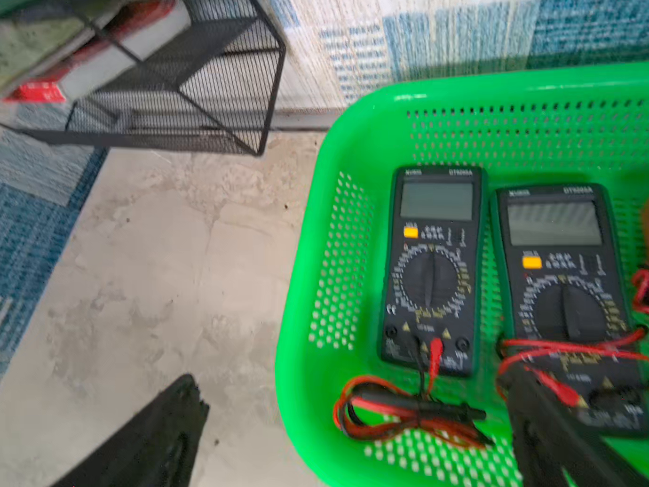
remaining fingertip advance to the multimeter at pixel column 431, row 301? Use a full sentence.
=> The fingertips would come level with the multimeter at pixel column 431, row 301 after a forward move of 14.1 centimetres.
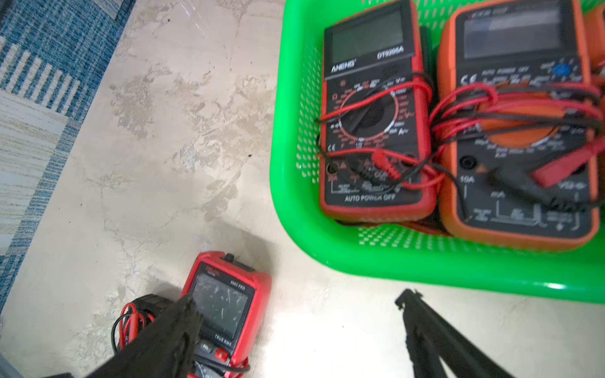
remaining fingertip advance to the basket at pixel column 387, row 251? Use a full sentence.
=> The fingertips would come level with the basket at pixel column 387, row 251 after a forward move of 4.3 centimetres.
